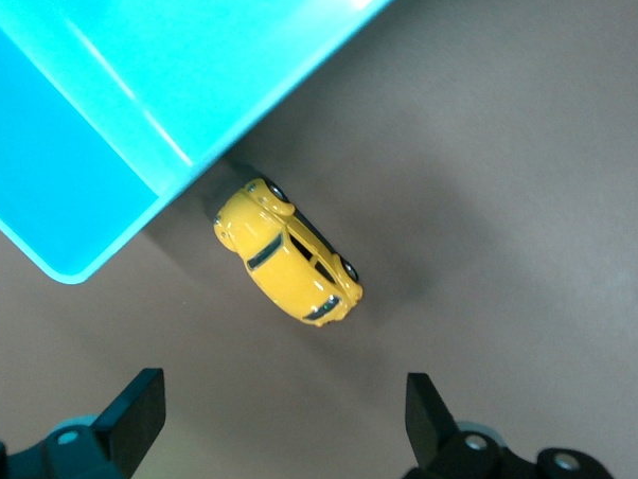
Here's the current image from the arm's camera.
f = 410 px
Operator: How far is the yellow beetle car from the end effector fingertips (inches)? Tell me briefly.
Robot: The gap from the gripper tips to the yellow beetle car is around 3.8 in.
